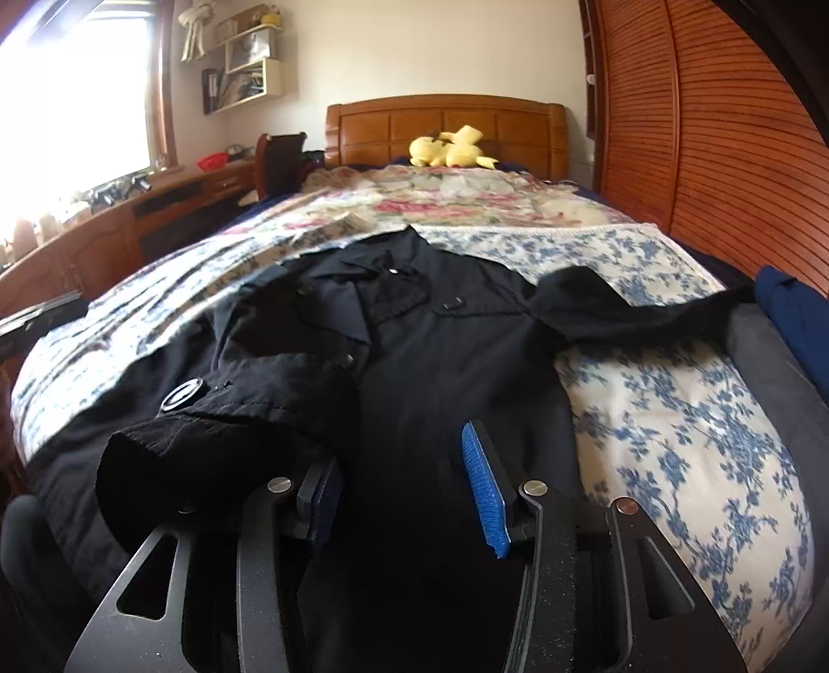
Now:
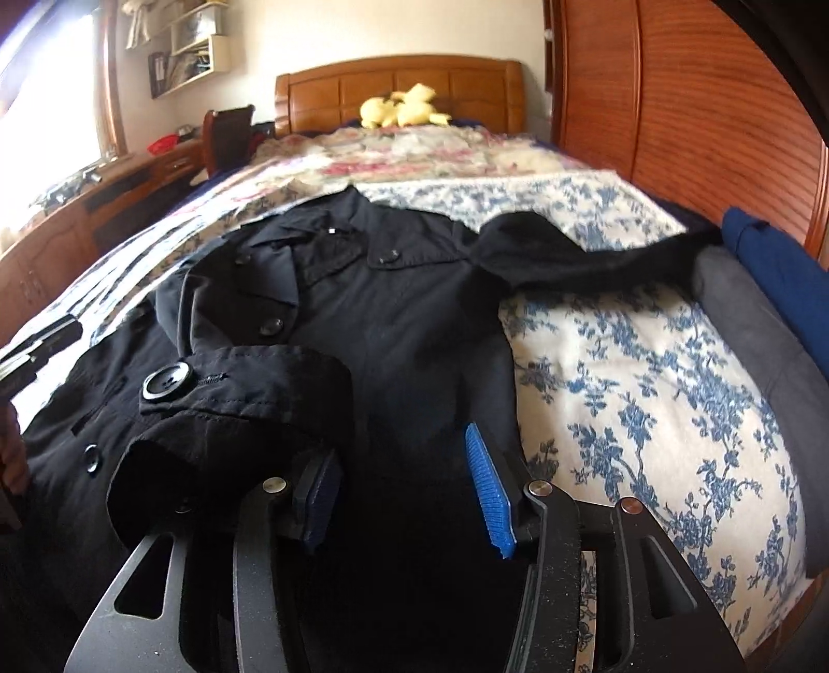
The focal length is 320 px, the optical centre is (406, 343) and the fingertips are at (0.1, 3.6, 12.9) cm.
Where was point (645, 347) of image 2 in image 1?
[682, 399]
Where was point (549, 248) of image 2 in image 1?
[603, 306]
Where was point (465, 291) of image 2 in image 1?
[528, 344]
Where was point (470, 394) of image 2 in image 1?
[537, 440]
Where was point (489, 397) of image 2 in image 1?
[552, 443]
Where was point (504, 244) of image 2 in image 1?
[563, 300]
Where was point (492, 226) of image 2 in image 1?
[550, 281]
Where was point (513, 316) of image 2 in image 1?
[568, 367]
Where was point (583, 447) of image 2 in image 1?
[629, 487]
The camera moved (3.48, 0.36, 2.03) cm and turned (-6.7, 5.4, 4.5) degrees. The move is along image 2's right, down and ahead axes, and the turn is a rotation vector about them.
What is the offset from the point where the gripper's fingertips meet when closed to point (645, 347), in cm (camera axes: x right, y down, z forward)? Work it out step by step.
Same point in image 1: (682, 399)
Lens distortion: too large to triangulate
Depth by eye ~ 23.6 cm
Right of the camera ~ 22.3 cm
Down from the camera ~ 0.4 cm
From the fingertips = (right, down, depth) - fingertips = (22.3, 0.4, 23.6) - (0.1, 3.6, 12.9) = (22.2, -3.2, 10.7) cm
Would the fingertips close on that exact spot? no
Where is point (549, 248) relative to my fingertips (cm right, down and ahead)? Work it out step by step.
Same point in image 1: (603, 306)
Lens distortion: too large to triangulate
Depth by eye ~ 30.0 cm
Right of the camera ~ 15.0 cm
Down from the camera ~ -10.0 cm
From the fingertips = (right, down, depth) - fingertips = (15.0, -10.0, 30.0) - (0.1, 3.6, 12.9) = (14.9, -13.6, 17.1) cm
Would the fingertips close on that exact spot? no
